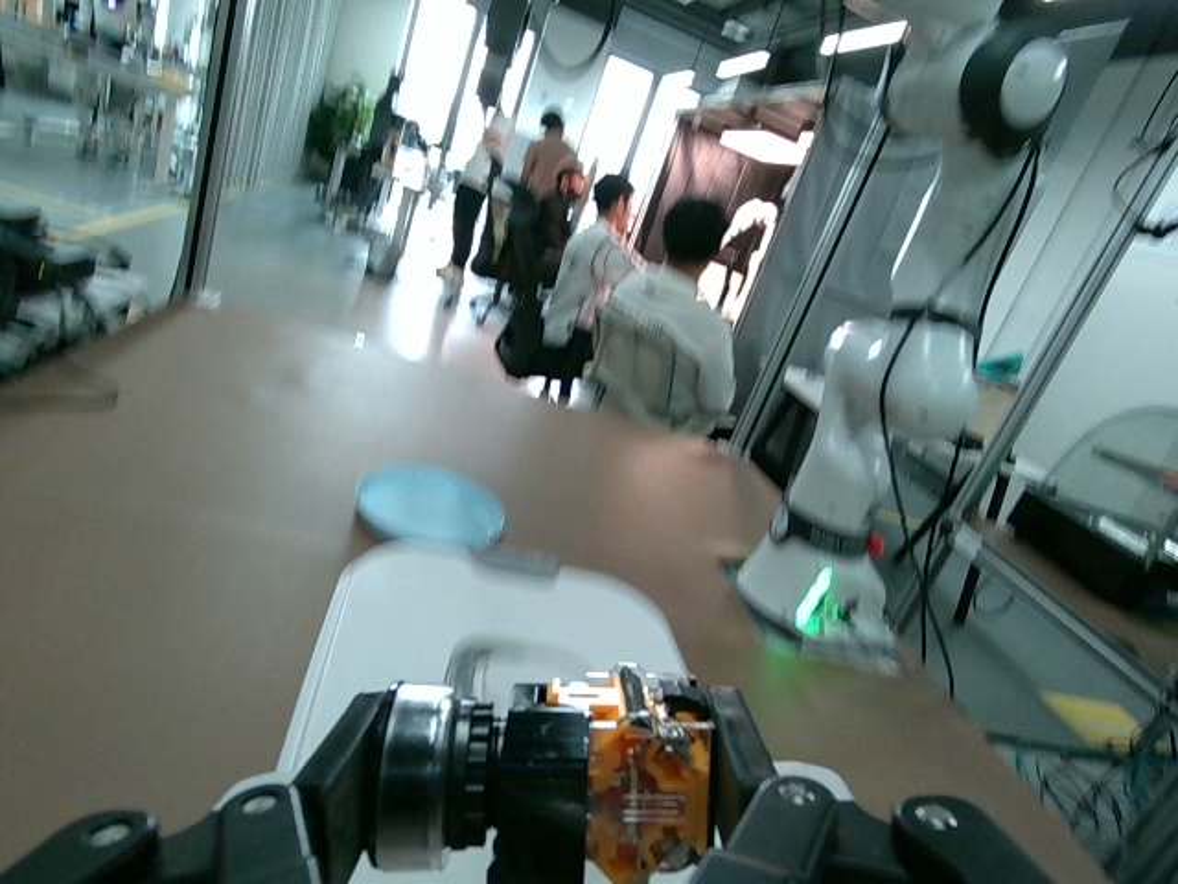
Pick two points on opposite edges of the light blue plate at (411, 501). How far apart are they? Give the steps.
True size ≈ 19.0 cm
Edge pixels: (355, 496), (504, 512)
Size in pixels = sqrt((504 - 355)^2 + (512 - 496)^2) = 150 px
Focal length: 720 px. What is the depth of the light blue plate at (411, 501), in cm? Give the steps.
Depth = focal length * true size / size in pixels = 720 * 19.0 / 150 = 91.2 cm
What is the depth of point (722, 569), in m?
1.05
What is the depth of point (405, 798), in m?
0.12
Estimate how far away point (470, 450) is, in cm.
114.3
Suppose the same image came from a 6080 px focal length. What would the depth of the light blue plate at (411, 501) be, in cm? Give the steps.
Depth = focal length * true size / size in pixels = 6080 * 19.0 / 150 = 770.1 cm
